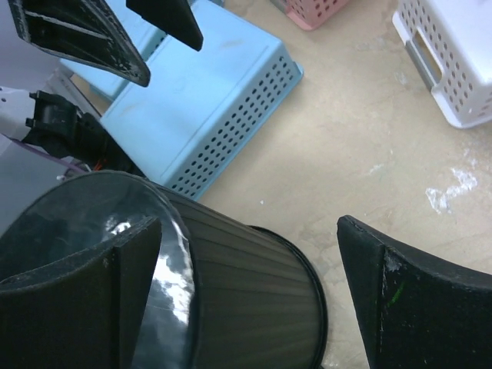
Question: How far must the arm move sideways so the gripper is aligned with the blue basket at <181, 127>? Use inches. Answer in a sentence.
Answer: The off-center distance of the blue basket at <181, 127> from the gripper centerline is 4 in to the left.

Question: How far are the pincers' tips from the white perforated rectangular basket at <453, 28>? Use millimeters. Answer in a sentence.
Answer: The distance separating the white perforated rectangular basket at <453, 28> from the fingertips is 336 mm.

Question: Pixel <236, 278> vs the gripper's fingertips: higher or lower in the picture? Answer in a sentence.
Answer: Pixel <236, 278> is lower in the picture.

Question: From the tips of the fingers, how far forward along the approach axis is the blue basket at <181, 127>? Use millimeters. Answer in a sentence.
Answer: Counting only the direction the gripper points, the blue basket at <181, 127> is ahead of the jaw tips by 257 mm.

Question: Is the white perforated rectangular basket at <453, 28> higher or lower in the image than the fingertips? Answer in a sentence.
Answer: The white perforated rectangular basket at <453, 28> is higher in the image.

